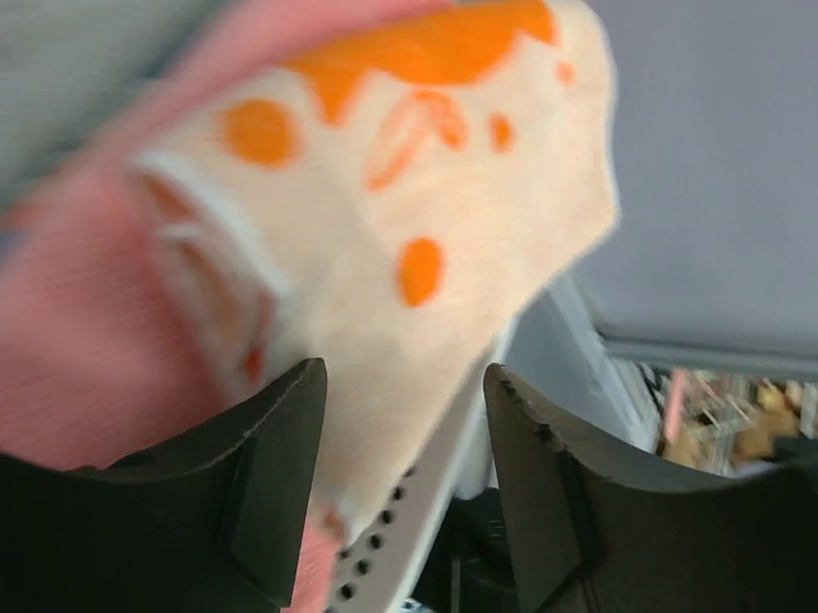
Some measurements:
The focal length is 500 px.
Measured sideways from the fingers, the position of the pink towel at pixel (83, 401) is seven centimetres left.
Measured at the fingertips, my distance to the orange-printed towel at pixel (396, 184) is six centimetres.
